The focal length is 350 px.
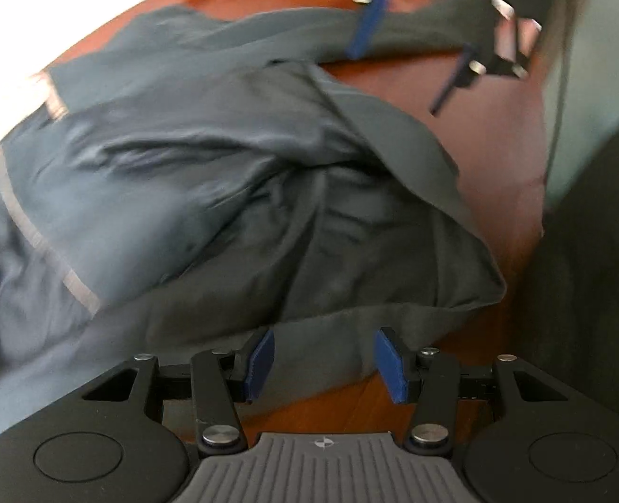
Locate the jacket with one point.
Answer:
[206, 183]

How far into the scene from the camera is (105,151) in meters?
0.27

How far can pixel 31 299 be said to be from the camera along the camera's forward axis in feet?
0.70

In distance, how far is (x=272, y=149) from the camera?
251mm

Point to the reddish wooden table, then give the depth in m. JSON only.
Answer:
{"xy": [500, 136], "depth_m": 0.333}

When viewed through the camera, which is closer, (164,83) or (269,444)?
(269,444)

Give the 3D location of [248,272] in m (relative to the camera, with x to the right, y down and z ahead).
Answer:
(-0.039, 0.014, 0.227)

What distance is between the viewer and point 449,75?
390mm

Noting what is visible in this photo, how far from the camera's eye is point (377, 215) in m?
0.27

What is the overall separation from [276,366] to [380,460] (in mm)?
161

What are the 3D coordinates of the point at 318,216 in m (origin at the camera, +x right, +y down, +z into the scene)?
(0.006, -0.026, 0.262)

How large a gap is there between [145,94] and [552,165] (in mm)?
439

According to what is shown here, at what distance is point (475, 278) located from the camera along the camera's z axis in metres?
0.24

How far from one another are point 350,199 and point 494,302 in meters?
0.14

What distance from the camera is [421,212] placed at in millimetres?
269

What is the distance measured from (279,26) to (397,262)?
0.33 meters

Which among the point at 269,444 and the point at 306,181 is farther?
the point at 306,181

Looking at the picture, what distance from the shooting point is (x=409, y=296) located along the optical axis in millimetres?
237

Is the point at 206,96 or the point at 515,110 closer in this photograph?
the point at 206,96
